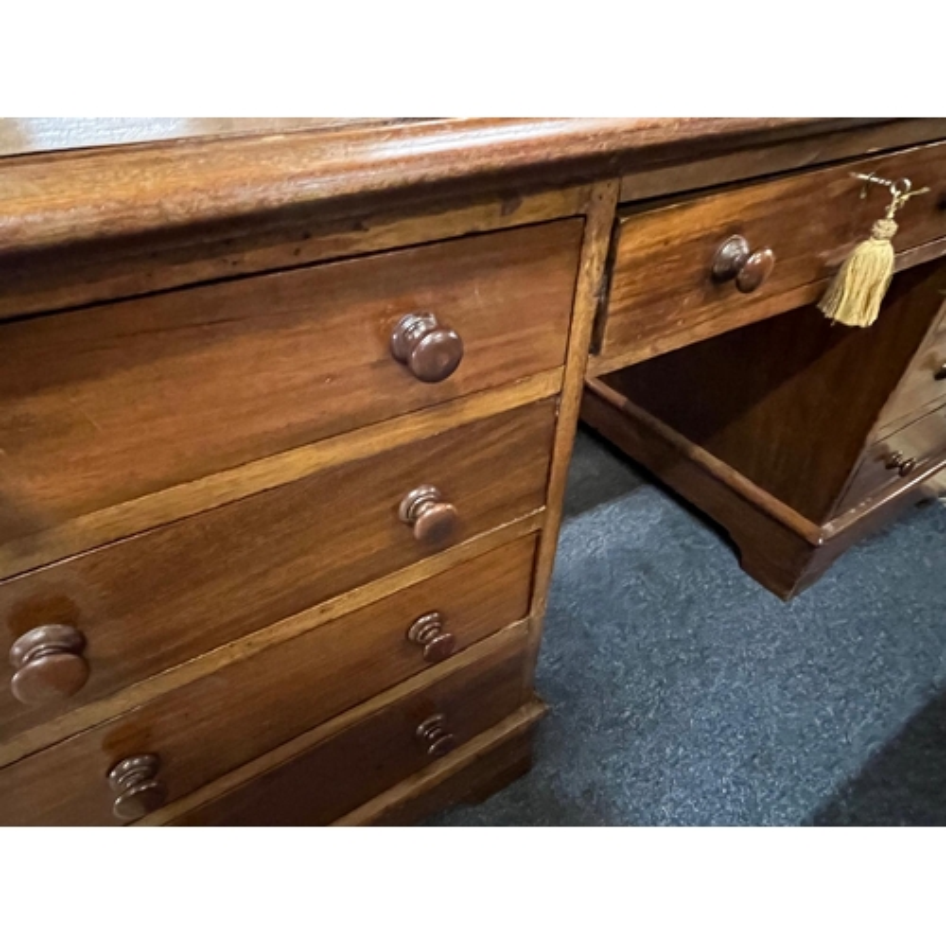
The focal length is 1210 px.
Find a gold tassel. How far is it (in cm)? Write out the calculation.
Position in the image: (867, 263)
Opposite edges: (844, 324), (901, 178)
Span in pixels = √((901 − 844)² + (324 − 178)²) = 157 px
Actual span ≈ 10.3 cm
Distance = focal length × actual span ÷ span in pixels = 1210 × 10.3 ÷ 157 = 79.4 cm
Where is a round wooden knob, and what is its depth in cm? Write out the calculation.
Position in the image: (48, 665)
Opposite edges: (19, 700), (76, 630)
Span in pixels = √((76 − 19)² + (700 − 630)²) = 90 px
Actual span ≈ 4.6 cm
Distance = focal length × actual span ÷ span in pixels = 1210 × 4.6 ÷ 90 = 61.8 cm
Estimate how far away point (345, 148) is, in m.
0.563
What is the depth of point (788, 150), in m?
0.713
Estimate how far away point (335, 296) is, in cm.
60.3
